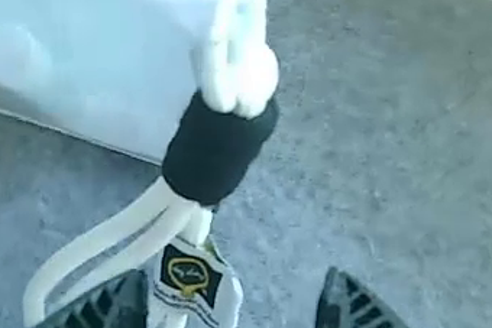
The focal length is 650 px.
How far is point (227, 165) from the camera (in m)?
0.139
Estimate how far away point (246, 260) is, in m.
0.283
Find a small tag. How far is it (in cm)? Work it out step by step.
Position in the image: (194, 281)
Edges: (162, 253), (239, 310)
Span in pixels = sqrt((239 - 162)^2 + (310 - 253)^2) = 96 px
Actual span: about 2.5 cm
Depth = focal length * actual span / span in pixels = 650 * 2.5 / 96 = 16.9 cm
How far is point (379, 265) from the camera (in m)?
0.295
